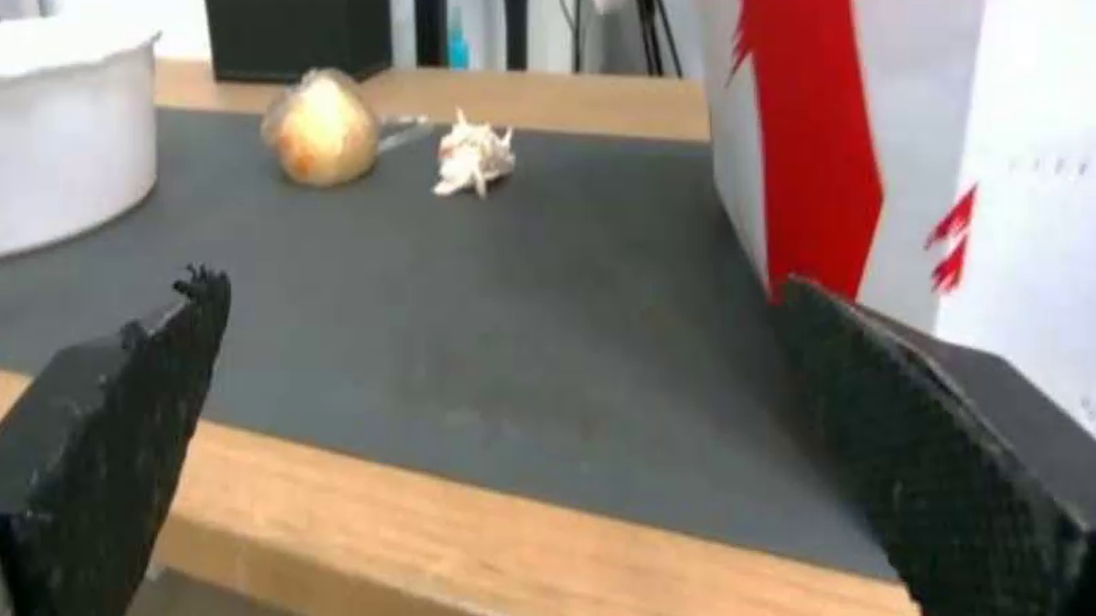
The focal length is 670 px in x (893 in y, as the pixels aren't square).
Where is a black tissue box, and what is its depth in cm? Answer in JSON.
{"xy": [281, 27], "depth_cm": 80.7}
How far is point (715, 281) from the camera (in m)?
0.38
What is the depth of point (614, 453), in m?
0.27
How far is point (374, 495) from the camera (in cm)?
26.0
